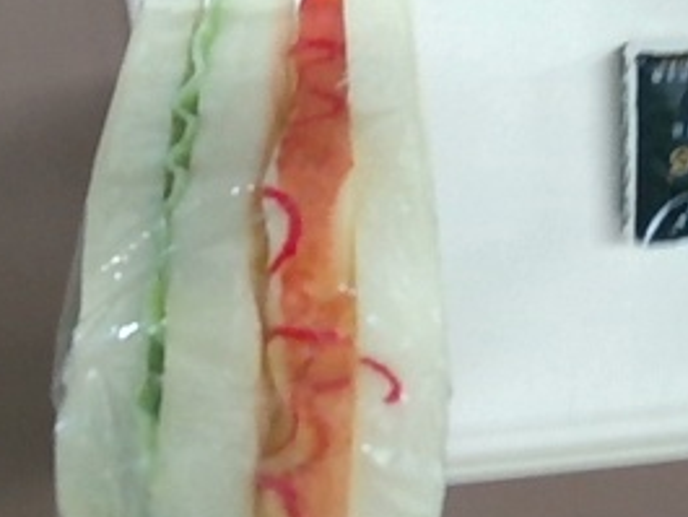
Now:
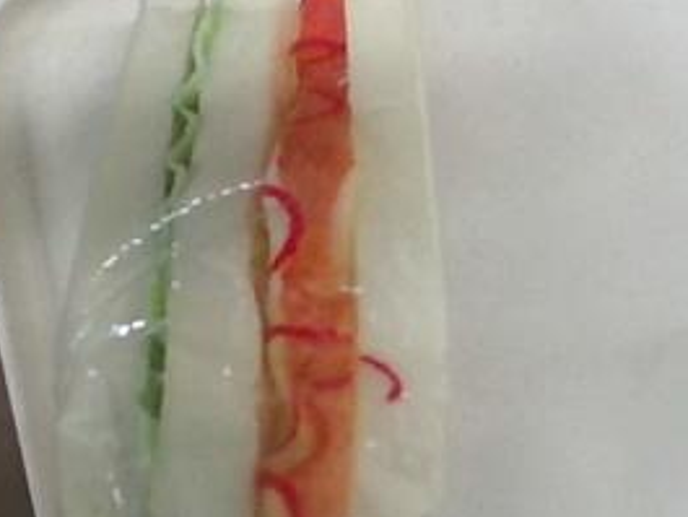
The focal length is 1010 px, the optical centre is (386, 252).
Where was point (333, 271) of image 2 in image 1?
moved
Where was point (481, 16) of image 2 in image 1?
out of view
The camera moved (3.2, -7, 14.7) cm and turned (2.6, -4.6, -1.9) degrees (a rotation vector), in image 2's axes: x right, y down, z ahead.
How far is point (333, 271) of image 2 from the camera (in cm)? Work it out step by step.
Same point in image 1: it moved, so can't triangulate
Depth by eye ≈ 13.4 cm
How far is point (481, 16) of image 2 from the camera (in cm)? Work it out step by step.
Same point in image 1: out of view, so can't triangulate
Depth by eye ≈ 21.9 cm
